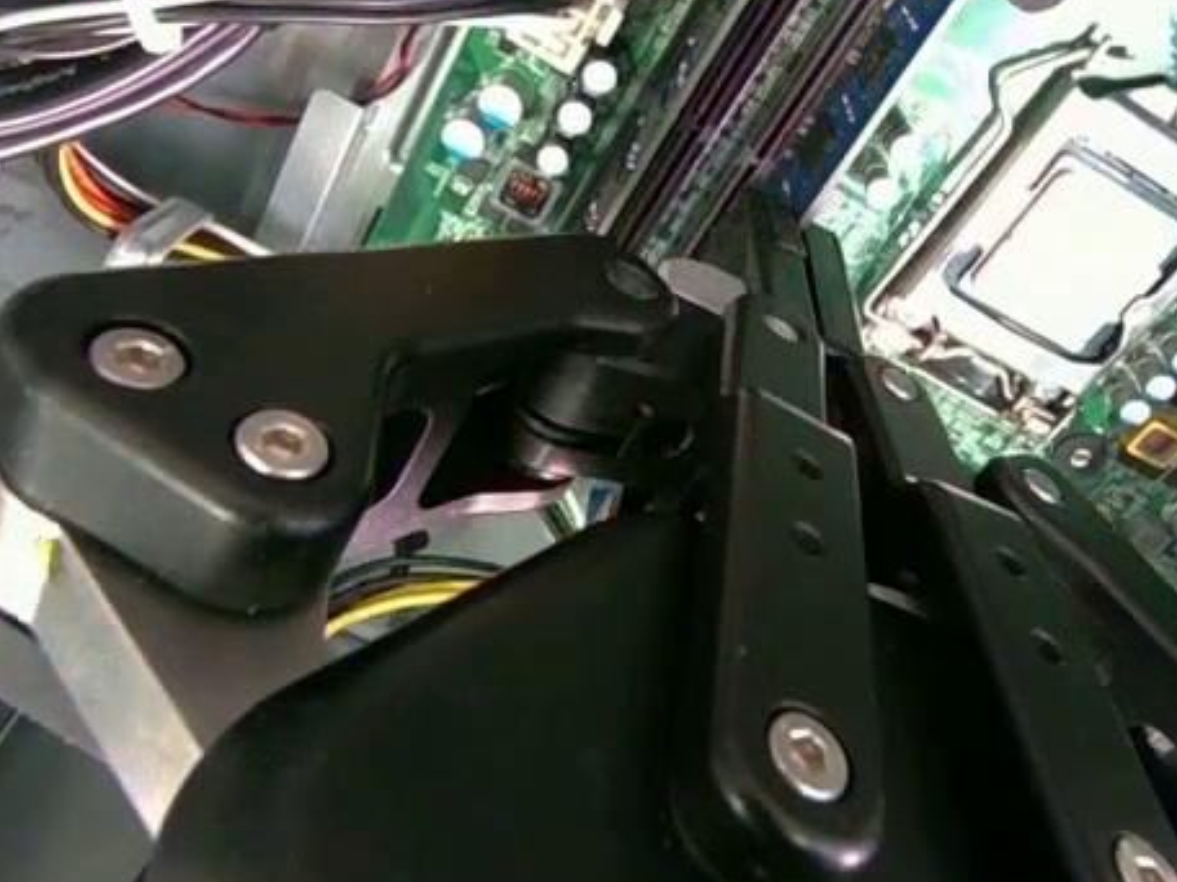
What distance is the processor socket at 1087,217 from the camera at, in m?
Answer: Somewhere near 0.190 m.
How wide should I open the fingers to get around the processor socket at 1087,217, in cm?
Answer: Best guess: 6.5 cm.
